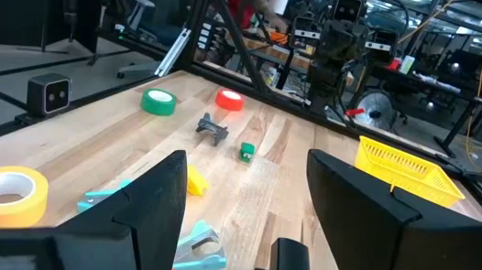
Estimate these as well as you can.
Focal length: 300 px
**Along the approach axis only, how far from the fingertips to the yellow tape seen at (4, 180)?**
0.128 m

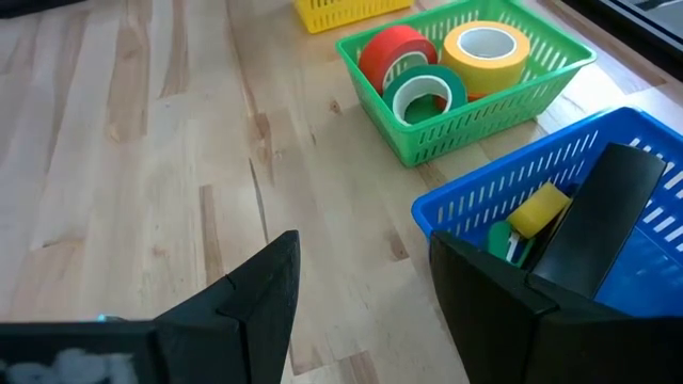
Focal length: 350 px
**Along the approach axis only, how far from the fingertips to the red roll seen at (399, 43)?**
0.180 m

